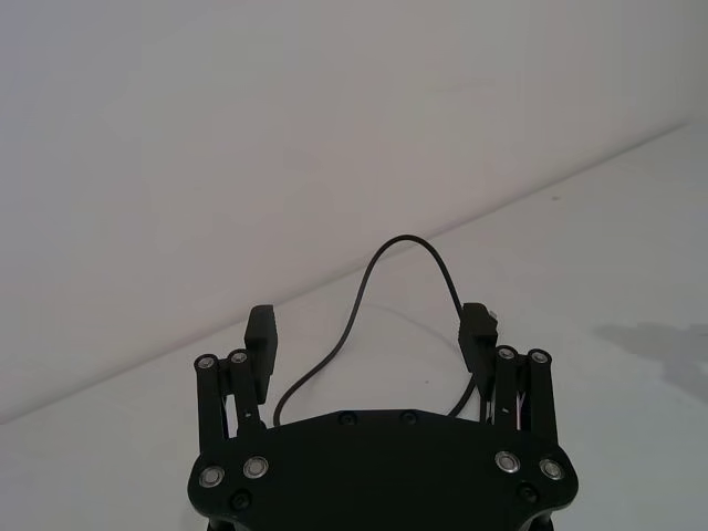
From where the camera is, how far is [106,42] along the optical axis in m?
0.32

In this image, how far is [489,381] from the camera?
14.8 centimetres

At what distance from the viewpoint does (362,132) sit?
441mm

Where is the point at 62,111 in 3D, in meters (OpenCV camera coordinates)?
(-0.214, -0.115, 0.318)

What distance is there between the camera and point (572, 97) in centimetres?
56.2

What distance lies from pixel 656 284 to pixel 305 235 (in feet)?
1.13

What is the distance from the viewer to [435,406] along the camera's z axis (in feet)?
1.10

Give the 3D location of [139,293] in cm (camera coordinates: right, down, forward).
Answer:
(-19.5, 2.4, 39.6)

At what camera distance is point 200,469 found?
0.342 feet

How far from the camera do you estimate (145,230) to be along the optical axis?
1.249 ft

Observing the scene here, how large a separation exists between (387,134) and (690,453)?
360 millimetres

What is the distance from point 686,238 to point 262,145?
443 mm

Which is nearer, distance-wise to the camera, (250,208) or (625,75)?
(250,208)

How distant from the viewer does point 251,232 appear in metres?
0.44

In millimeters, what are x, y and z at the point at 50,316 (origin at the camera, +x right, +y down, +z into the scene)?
(-259, 42, 369)

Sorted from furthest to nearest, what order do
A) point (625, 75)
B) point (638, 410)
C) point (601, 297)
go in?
1. point (625, 75)
2. point (601, 297)
3. point (638, 410)

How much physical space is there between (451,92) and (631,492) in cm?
38.7

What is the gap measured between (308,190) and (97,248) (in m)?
0.20

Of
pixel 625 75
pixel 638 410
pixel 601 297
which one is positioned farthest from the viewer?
pixel 625 75

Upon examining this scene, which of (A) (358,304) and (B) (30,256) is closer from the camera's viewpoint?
(B) (30,256)

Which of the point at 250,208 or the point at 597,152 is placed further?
the point at 597,152

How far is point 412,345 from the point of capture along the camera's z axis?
0.40m

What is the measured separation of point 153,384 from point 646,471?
0.40m
